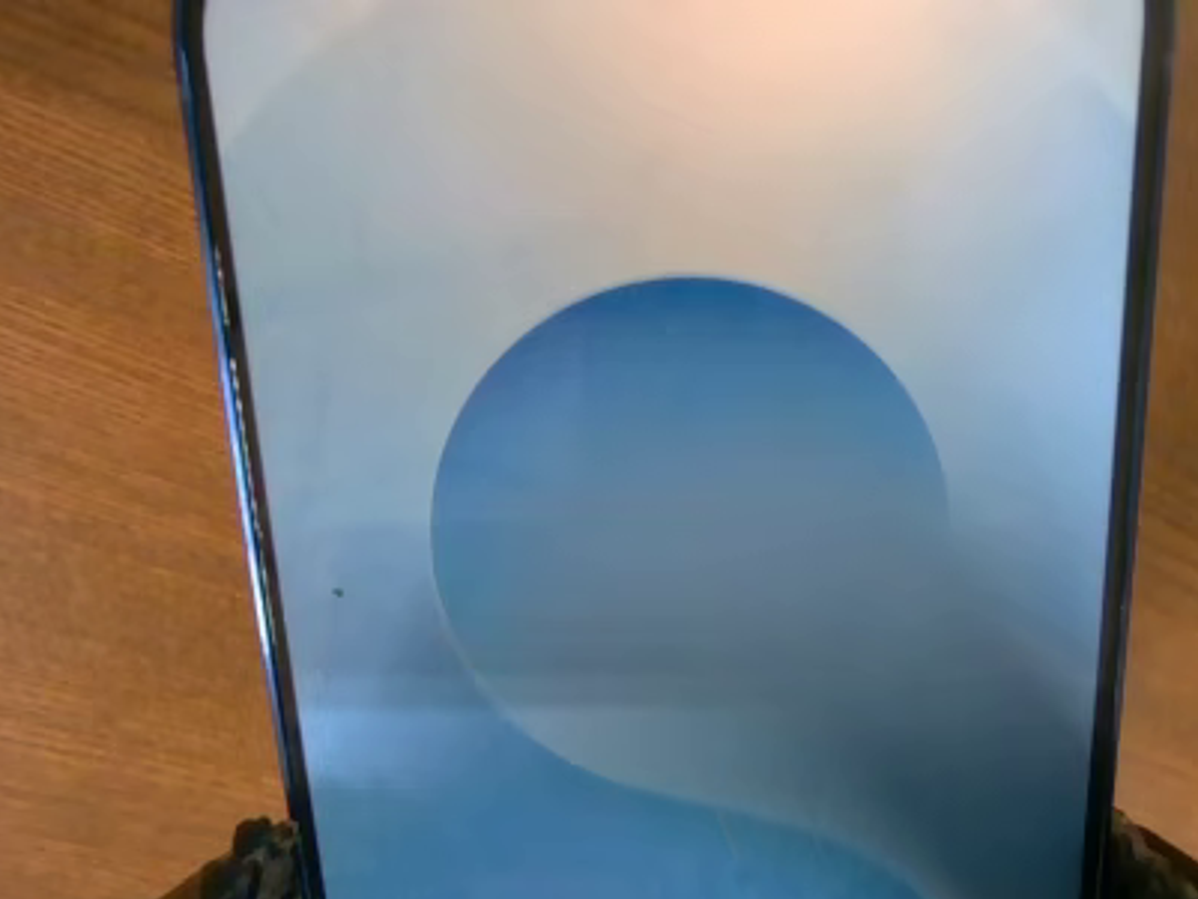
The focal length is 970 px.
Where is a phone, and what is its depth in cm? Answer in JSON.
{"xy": [685, 264], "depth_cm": 8.5}
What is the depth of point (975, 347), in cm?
8.6
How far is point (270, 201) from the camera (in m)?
0.083
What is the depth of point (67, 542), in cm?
25.7
